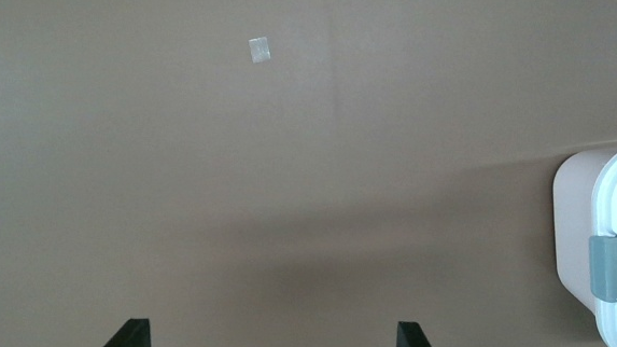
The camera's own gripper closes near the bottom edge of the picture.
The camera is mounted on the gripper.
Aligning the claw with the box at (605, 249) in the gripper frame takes 0.303 m to the right and 0.032 m down.
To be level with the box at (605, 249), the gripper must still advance 0.234 m.
